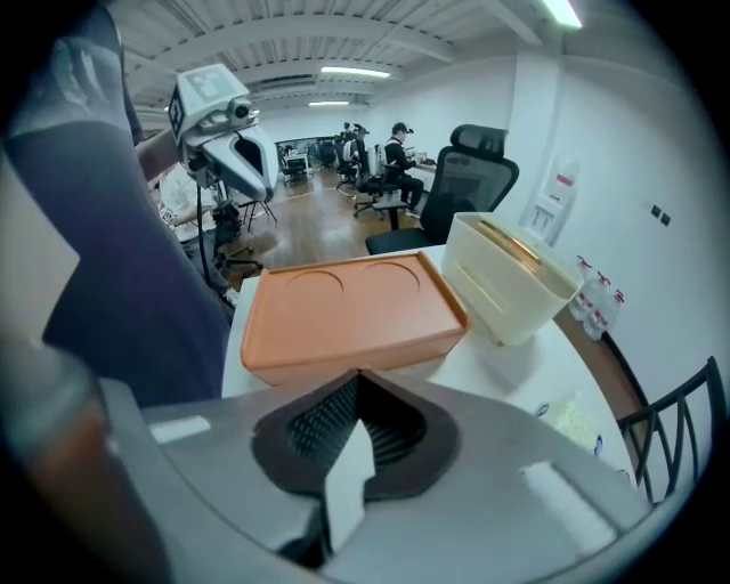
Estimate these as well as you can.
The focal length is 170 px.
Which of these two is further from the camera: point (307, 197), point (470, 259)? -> point (307, 197)
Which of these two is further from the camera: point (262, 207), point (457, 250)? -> point (262, 207)
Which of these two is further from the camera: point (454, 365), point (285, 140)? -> point (285, 140)
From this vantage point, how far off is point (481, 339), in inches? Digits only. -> 9.1
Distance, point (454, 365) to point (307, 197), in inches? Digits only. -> 136.3
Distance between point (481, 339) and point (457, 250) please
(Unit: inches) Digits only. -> 5.8
